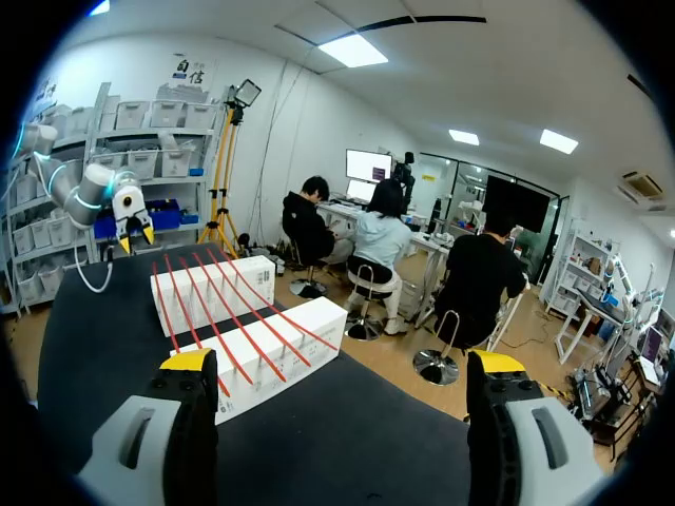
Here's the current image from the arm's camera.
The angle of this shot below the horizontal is 20 deg.
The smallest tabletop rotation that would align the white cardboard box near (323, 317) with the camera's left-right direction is 46 deg.
